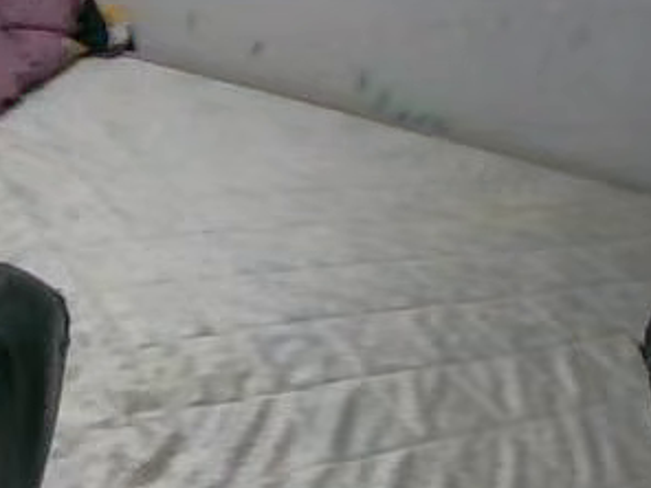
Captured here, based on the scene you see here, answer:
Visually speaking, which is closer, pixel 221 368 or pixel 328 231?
pixel 221 368

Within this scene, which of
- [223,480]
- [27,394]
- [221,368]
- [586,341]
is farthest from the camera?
[586,341]

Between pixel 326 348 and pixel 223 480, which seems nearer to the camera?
pixel 223 480

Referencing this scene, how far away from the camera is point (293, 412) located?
0.755 metres

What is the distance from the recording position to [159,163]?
1.160 meters

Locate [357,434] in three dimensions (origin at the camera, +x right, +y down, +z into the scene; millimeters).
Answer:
(26, 159, 746)

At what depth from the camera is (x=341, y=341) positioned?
0.869m

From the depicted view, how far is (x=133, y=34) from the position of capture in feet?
5.005

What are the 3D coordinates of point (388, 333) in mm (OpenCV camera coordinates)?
(62, 90, 899)

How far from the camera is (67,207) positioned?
99.8 cm

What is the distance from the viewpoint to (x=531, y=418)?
81.9 centimetres

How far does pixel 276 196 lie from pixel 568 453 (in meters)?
0.511

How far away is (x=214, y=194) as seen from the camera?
111.1 cm

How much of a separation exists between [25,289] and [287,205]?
103.1 centimetres

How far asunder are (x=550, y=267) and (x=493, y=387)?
12.17 inches

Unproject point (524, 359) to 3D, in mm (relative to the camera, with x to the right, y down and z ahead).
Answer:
(200, 117, 911)

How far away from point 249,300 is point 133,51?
784 millimetres

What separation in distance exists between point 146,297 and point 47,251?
0.410 ft

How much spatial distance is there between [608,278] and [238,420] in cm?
58.4

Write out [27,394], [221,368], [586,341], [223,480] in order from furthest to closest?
1. [586,341]
2. [221,368]
3. [223,480]
4. [27,394]

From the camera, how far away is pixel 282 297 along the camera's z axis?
918 mm

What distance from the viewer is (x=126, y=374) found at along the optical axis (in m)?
0.755

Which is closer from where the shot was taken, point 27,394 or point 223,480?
point 27,394
